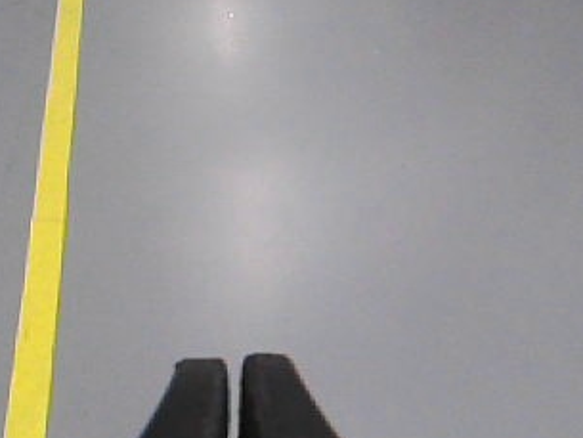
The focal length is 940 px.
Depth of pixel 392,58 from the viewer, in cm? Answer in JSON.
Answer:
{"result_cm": 212.0}
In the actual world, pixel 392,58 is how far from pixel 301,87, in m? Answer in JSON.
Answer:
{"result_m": 0.263}
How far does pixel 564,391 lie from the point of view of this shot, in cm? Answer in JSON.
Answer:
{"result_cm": 148.8}
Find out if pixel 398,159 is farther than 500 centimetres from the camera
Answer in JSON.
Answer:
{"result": false}
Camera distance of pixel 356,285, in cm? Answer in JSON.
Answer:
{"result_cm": 157.5}
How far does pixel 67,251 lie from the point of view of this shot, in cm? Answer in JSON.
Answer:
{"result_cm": 152.2}
